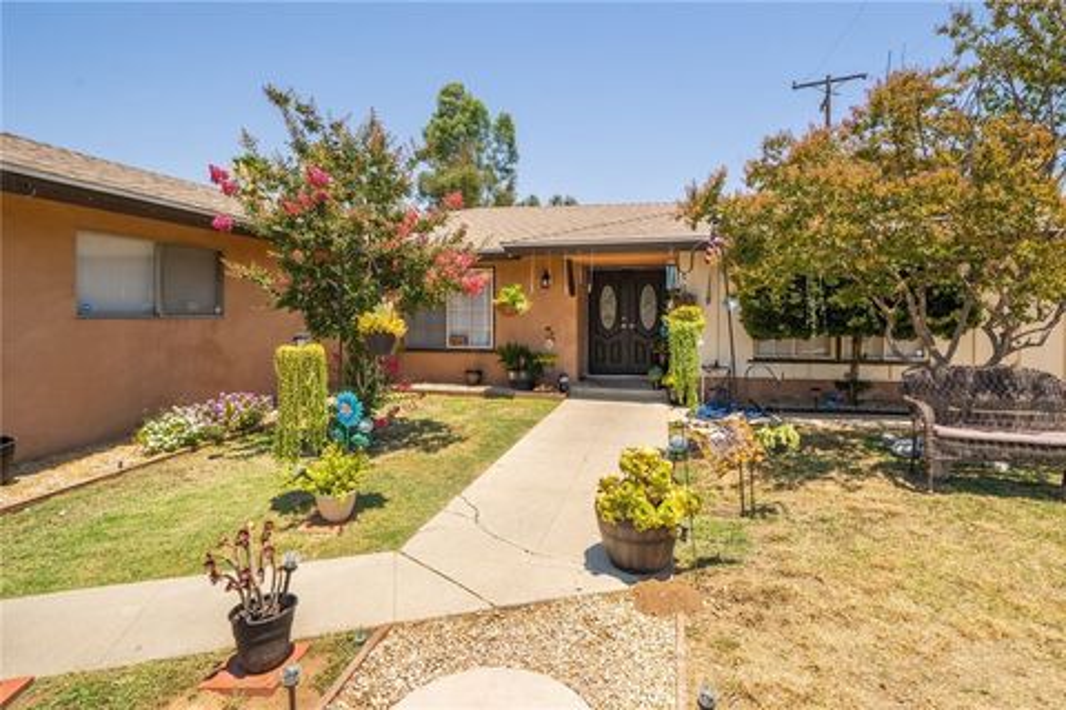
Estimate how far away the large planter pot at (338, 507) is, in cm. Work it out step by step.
Endpoints: (314, 501), (356, 501)
True size ≈ 39.4 cm
Size in the image = 356 - 314 = 42 px
Focal length ≈ 550 px
Distance = focal length * true size / size in the image = 550 * 39.4 / 42 = 516.0 cm
